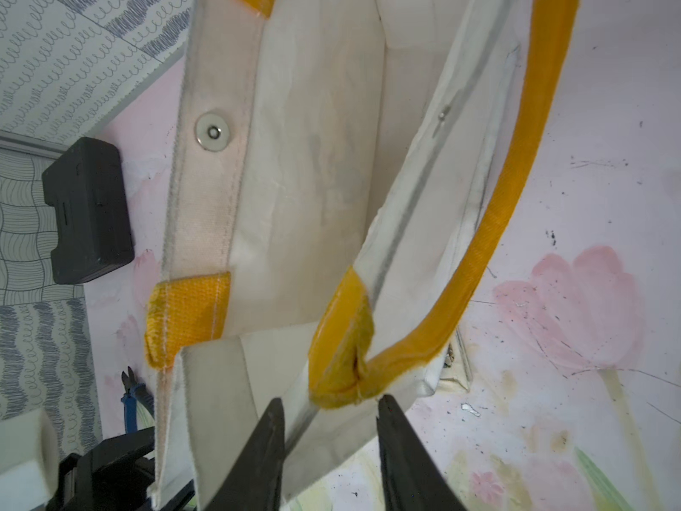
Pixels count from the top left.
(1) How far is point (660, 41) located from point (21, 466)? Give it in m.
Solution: 0.483 m
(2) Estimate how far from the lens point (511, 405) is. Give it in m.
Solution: 0.288 m
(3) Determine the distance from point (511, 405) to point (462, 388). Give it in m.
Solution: 0.044 m
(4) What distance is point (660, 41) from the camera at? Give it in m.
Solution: 0.239 m
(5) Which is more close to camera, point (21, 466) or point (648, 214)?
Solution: point (21, 466)
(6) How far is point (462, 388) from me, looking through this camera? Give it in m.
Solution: 0.306 m
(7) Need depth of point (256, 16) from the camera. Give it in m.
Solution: 0.148 m
